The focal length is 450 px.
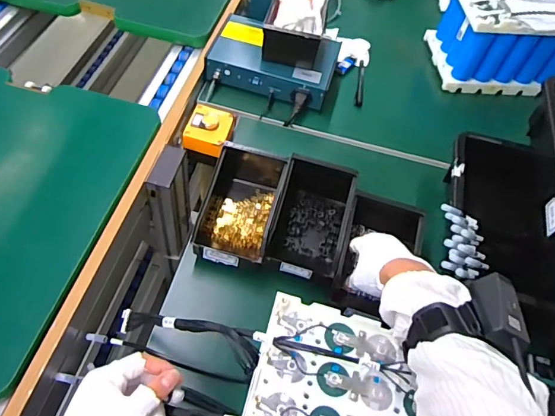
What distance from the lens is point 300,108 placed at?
815 mm

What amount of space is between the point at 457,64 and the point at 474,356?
70.0 centimetres

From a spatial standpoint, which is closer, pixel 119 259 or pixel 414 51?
pixel 119 259

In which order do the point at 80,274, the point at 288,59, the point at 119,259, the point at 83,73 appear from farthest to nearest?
the point at 83,73 → the point at 288,59 → the point at 119,259 → the point at 80,274

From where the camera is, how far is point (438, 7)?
1.09 m

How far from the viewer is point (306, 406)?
426 mm

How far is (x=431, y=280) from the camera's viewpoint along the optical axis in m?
0.47

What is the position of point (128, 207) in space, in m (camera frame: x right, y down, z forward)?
(-0.217, -0.001, 0.639)

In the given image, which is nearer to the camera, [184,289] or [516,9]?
[184,289]

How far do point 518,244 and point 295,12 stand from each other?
539 millimetres

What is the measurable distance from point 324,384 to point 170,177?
39.1 centimetres

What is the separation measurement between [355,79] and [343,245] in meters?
0.44

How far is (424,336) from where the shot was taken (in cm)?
41.2

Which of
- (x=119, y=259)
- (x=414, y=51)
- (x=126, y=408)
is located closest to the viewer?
(x=126, y=408)

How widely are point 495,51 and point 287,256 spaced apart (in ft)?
1.87

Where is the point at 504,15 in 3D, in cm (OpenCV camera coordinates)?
(39.1, -33.5, 82.0)

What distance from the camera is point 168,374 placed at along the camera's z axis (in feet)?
1.39

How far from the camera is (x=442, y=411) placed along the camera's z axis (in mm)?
345

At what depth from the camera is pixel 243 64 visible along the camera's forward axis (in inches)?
32.17

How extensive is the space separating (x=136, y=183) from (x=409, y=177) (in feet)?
1.50

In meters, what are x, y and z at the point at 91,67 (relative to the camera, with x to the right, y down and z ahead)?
(-0.554, -0.416, 1.297)

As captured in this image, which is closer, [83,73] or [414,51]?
[414,51]

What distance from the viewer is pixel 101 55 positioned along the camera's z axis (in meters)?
1.33
